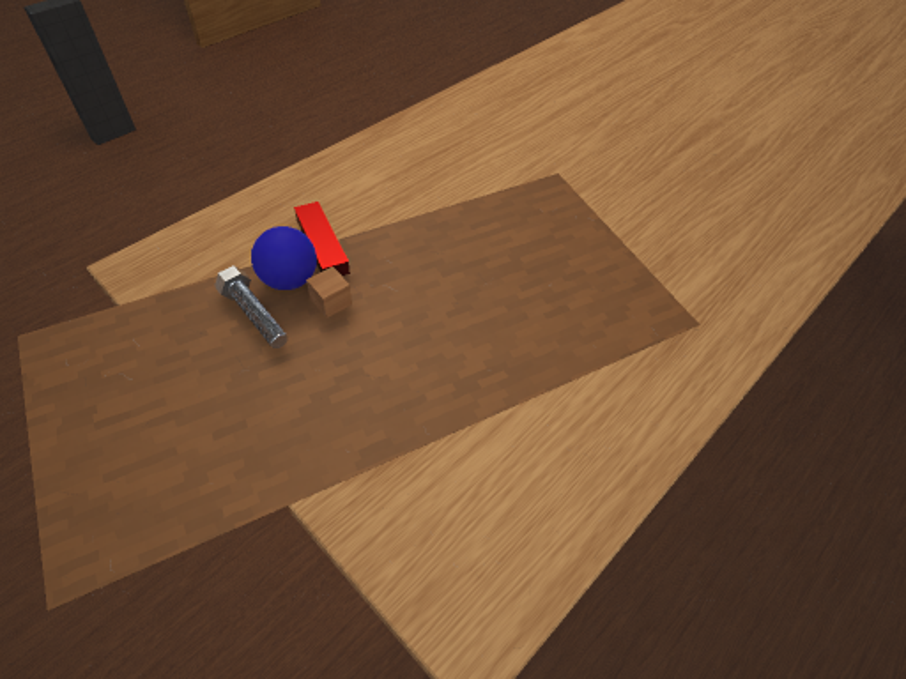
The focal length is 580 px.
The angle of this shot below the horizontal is 54°.
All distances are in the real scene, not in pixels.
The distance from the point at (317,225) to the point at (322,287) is 110 mm.
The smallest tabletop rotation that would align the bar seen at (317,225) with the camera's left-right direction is 64°.
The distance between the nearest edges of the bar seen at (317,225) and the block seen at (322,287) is 12 mm.
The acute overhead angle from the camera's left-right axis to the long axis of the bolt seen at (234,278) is 50°.
